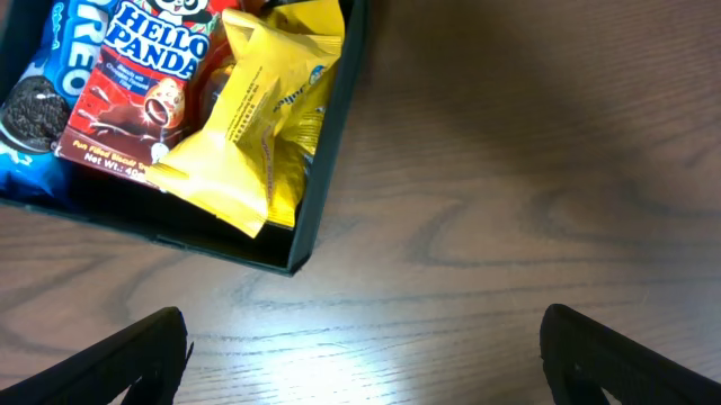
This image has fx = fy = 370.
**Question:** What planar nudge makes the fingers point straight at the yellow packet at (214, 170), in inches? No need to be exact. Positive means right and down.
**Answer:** [-3, +0]

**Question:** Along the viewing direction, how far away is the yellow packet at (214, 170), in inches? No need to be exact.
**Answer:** 7

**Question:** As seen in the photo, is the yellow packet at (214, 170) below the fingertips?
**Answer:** no

